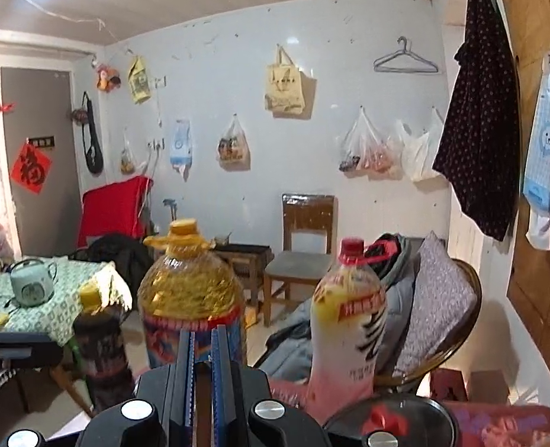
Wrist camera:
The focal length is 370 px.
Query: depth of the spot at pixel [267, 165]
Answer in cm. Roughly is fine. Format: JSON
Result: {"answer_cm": 257}
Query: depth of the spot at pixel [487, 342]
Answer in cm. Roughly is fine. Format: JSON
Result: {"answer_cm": 114}
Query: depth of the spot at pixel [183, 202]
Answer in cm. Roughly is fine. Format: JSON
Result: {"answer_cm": 282}
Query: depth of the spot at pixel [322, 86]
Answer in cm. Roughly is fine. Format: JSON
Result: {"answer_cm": 233}
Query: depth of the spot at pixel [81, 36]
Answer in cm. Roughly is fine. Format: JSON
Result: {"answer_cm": 235}
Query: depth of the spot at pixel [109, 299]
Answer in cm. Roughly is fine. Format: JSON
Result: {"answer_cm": 191}
